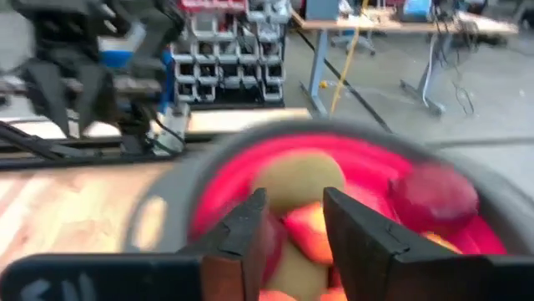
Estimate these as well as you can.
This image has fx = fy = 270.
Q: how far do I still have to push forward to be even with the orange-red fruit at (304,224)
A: About 29 mm
